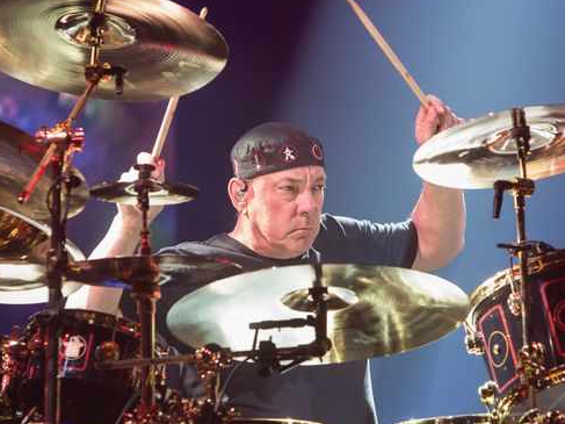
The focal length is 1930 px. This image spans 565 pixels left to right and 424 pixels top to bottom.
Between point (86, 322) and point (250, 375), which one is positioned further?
point (250, 375)

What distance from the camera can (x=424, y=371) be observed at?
10.0 m

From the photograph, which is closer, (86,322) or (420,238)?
(86,322)

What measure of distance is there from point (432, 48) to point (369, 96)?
1.46 ft

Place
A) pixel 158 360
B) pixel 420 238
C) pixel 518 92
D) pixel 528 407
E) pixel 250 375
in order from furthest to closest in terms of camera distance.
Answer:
pixel 518 92, pixel 420 238, pixel 250 375, pixel 528 407, pixel 158 360

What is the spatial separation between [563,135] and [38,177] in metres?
2.13

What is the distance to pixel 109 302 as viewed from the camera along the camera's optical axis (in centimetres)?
750

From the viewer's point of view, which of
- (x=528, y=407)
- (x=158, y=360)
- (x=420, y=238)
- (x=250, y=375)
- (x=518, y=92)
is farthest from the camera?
(x=518, y=92)

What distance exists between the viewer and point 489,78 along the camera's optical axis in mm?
10325

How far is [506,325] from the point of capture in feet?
20.5

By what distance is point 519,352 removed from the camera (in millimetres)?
5700

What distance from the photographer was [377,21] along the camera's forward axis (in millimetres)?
10327

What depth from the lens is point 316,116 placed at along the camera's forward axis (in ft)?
33.3

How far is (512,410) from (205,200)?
3584 mm

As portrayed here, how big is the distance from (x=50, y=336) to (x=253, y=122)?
16.8 feet

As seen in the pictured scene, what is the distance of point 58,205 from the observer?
196 inches

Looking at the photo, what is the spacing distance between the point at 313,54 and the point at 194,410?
5511 mm

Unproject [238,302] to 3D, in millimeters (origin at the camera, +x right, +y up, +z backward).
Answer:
(-126, -258, -5505)

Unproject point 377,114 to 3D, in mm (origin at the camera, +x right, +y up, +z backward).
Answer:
(504, 516, -10223)

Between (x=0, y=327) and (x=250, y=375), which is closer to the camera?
(x=250, y=375)

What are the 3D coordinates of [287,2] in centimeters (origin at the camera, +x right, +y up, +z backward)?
(2, 110, -1018)

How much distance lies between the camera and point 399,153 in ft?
33.4

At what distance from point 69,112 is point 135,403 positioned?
3028 millimetres
